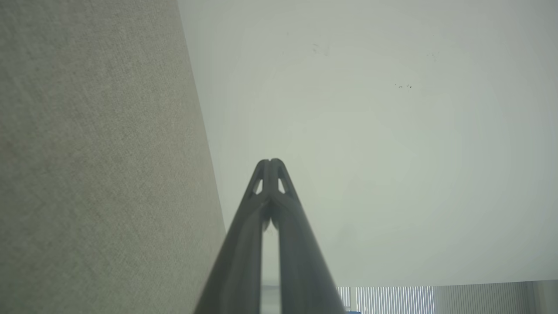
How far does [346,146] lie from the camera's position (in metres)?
0.611

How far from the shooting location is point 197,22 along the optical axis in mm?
491

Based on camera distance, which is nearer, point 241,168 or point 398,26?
point 398,26

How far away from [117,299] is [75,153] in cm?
13.6

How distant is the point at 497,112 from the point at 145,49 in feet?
2.596

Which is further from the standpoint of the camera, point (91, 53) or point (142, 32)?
point (142, 32)

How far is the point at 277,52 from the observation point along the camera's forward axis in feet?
1.701

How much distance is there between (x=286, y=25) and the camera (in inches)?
19.25

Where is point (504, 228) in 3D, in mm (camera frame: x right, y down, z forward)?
(782, 275, 688)

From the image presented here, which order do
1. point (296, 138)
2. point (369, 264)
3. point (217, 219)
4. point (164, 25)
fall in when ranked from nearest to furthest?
1. point (164, 25)
2. point (217, 219)
3. point (296, 138)
4. point (369, 264)

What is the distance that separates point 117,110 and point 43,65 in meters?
0.064

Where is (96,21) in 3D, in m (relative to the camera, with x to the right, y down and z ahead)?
(-0.141, -0.099, 0.159)

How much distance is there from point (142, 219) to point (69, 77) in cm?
14.2

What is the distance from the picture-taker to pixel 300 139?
61.0 centimetres

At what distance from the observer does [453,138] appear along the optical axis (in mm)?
579

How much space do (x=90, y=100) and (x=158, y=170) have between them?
10.7 centimetres

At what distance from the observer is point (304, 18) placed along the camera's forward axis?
0.480m

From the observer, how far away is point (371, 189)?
0.668m

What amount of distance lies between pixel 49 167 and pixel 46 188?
13 mm

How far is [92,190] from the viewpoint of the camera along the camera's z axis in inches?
6.15

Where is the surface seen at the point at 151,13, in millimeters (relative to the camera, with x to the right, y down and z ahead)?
(-141, -151, 233)

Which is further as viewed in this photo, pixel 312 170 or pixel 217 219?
pixel 312 170

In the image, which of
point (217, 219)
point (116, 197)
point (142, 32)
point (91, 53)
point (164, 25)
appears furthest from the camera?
point (217, 219)
